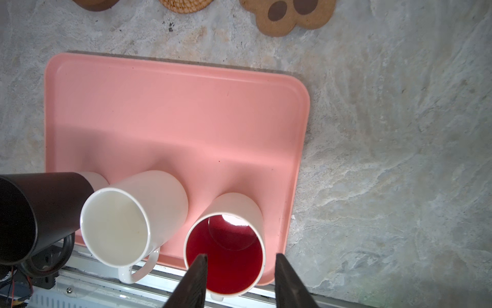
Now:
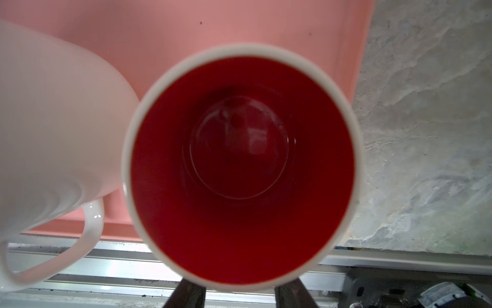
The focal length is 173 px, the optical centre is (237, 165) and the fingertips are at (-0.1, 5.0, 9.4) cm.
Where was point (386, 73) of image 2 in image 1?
[315, 189]
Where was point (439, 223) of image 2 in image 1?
[364, 283]
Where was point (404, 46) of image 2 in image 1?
[324, 177]
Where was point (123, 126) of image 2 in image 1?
[180, 211]
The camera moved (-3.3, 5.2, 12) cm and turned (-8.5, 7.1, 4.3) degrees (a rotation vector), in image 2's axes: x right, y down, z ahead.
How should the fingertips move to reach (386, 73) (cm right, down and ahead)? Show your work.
Match in image 1: (315, 189)
Lens distortion: small
Corrected for the turn = (315, 189) rotated by (8.5, -7.1, -4.3) degrees = (291, 158)
Shift in x = 291 - 386 = -95 px
Pixels from centre = 291 - 237 = 54 px
Depth = (focal length × move right - pixels from centre × move ahead) / shift = (173 × (-3.3) - 54 × 12) / (-95) = (-570.9 - 648) / (-95) = -1218.9 / (-95) = 12.8 cm
Right of the camera ≈ 11.1 cm
Down from the camera ≈ -6.4 cm
From the fingertips = (right, down, depth) - fingertips = (11.1, -6.4, 12.8) - (-0.1, 5.0, 9.4) = (11.2, -11.4, 3.4) cm
If I closed now, would that point be between the fingertips? no
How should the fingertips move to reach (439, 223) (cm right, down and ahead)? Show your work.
Match in image 1: (364, 283)
Lens distortion: small
Corrected for the turn = (364, 283) rotated by (8.5, -7.1, -4.3) degrees = (332, 234)
Shift in x = 332 - 439 = -107 px
Pixels from centre = 332 - 237 = 95 px
Depth = (focal length × move right - pixels from centre × move ahead) / shift = (173 × (-3.3) - 95 × 12) / (-107) = (-570.9 - 1140) / (-107) = -1710.9 / (-107) = 16.0 cm
Right of the camera ≈ 18.8 cm
Down from the camera ≈ 5.0 cm
From the fingertips = (right, down, depth) - fingertips = (18.8, 5.0, 16.0) - (-0.1, 5.0, 9.4) = (18.9, 0.0, 6.6) cm
If I closed now, would that point be between the fingertips? no
